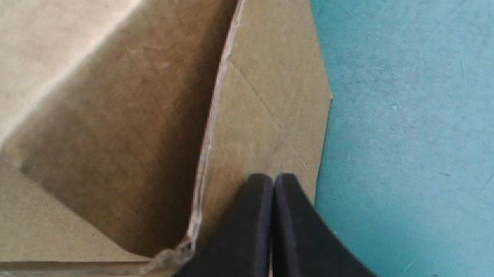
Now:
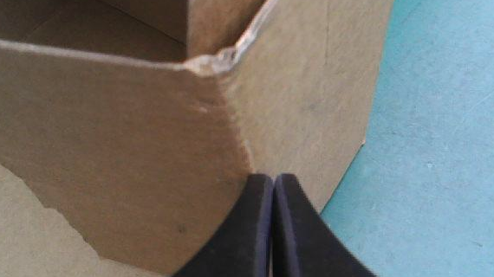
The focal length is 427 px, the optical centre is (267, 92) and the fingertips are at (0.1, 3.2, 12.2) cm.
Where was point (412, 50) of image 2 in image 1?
out of view
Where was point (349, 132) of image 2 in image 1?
[315, 112]
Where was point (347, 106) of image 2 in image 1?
[304, 102]
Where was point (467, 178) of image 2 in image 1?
[431, 113]
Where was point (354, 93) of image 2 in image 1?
[306, 88]
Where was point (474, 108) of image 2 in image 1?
[432, 39]
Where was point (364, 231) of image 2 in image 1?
[343, 181]
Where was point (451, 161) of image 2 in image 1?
[414, 99]
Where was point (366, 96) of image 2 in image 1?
[318, 76]
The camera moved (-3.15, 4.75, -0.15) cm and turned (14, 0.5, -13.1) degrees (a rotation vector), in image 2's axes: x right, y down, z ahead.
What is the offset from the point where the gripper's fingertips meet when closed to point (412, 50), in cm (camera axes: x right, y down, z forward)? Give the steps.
Match in image 1: out of view, so can't triangulate
Depth ≈ 30.3 cm
Right of the camera = (x − centre x) × depth / focal length = (412 − 267) × 30.3 / 427 = 10.3 cm
Down from the camera = (y − centre y) × depth / focal length = (50 − 92) × 30.3 / 427 = -3.0 cm
Offset = (right, down, depth) − fingertips = (10.3, -3.0, 30.3) − (0.1, 3.2, 12.2) = (10.2, -6.2, 18.1) cm
Between the fingers? no
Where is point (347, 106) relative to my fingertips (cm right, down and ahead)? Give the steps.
Match in image 1: (304, 102)
Lens distortion: small
Without the rotation = (304, 102) rotated by (-14, -0.5, 13.1) degrees = (286, 216)
Disparity in y = 216 − 106 = 110 px
Pixels from centre = 216 − 92 = 124 px
Depth = (focal length × move down − pixels from centre × move ahead) / disparity = (427 × 4.75 − 124 × (-0.15)) / 110 = (2028.25 − (-18.6)) / 110 = 2046.85 / 110 = 18.6 cm
Right of the camera = (x − centre x) × depth / focal length = (347 − 267) × 18.6 / 427 = 3.5 cm
Down from the camera = (y − centre y) × depth / focal length = (106 − 92) × 18.6 / 427 = 0.6 cm
Offset = (right, down, depth) − fingertips = (3.5, 0.6, 18.6) − (0.1, 3.2, 12.2) = (3.4, -2.6, 6.4) cm
Between the fingers? no
